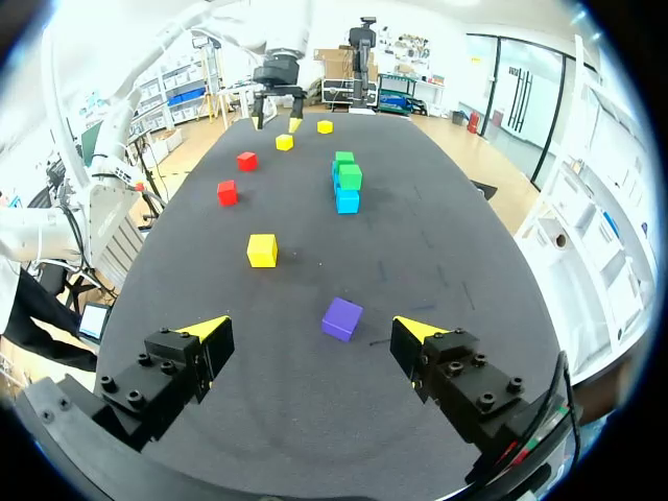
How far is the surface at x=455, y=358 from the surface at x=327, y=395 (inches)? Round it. 6 in
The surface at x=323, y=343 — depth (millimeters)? 207 mm
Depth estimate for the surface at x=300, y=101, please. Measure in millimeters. 414 mm
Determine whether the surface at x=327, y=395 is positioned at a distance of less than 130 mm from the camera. no
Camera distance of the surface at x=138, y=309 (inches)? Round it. 9 in
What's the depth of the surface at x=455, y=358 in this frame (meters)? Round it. 0.06 m
